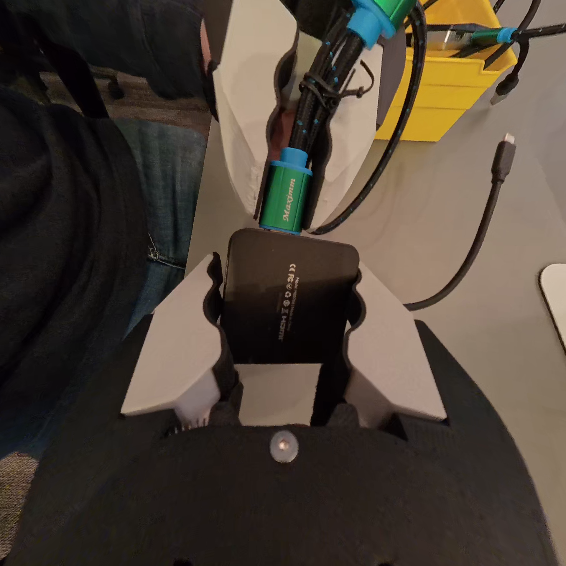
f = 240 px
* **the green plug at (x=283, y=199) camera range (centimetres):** 9.9
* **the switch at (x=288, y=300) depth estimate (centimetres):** 10.7
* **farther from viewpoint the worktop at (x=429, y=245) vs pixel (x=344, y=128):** worktop at (x=429, y=245)
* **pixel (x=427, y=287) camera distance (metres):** 0.269
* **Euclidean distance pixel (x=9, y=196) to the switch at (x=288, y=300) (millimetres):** 251
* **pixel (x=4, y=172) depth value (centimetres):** 19.8
